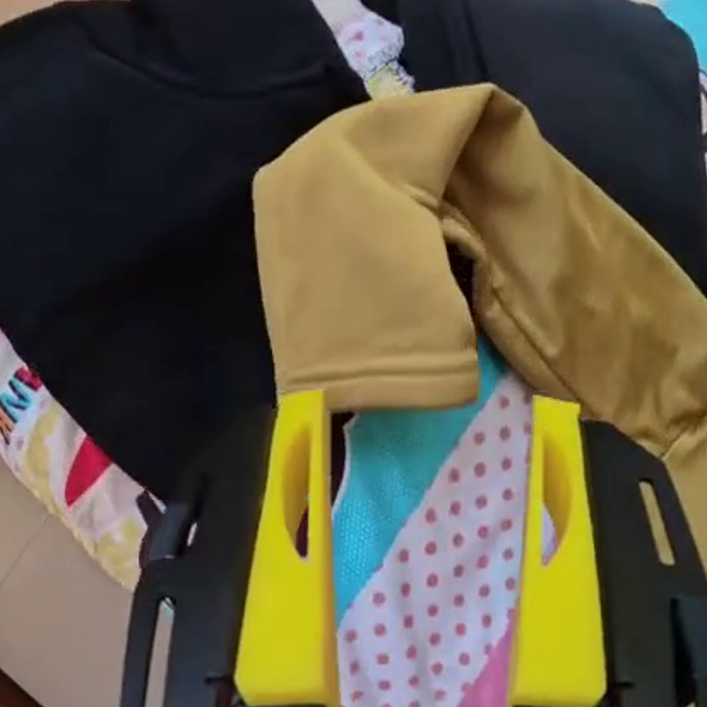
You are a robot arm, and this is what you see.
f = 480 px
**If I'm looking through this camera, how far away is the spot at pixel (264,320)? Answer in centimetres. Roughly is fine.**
Approximately 25 cm

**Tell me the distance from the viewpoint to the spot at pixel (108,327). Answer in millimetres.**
Approximately 227 mm

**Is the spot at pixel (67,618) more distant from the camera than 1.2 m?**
No

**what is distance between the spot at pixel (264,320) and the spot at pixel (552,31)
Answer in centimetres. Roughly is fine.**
Approximately 31 cm

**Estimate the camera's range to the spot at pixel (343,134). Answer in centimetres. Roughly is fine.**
Approximately 22 cm

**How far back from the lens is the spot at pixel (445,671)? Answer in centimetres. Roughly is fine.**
Approximately 26 cm

